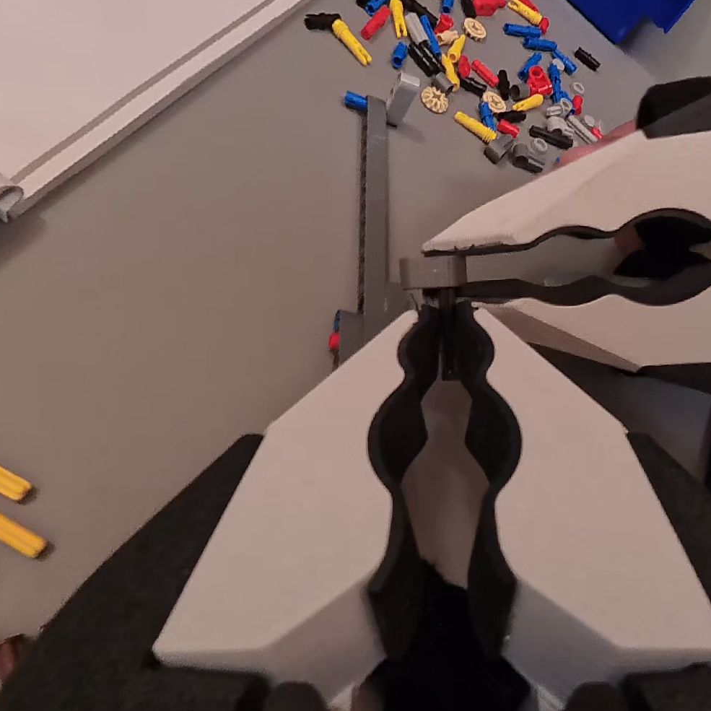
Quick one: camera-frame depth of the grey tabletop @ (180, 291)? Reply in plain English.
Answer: I'd estimate 7.3 inches.
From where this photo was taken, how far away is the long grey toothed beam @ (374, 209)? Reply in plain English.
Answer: Around 8.6 inches.
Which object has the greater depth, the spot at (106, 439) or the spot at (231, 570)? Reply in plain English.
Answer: I think the spot at (106, 439).
